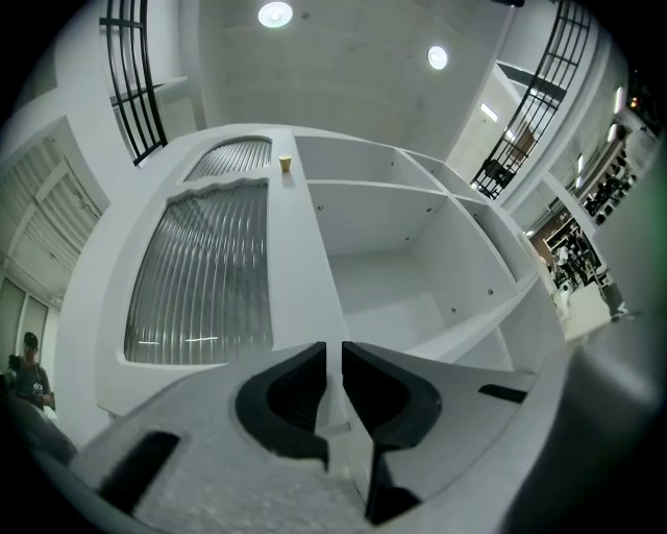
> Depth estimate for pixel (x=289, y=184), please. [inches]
7.5
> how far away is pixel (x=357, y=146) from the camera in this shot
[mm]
483
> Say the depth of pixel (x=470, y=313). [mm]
338
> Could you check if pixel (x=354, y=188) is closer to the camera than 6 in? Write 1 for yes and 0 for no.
0
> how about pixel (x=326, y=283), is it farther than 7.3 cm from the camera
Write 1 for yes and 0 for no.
1
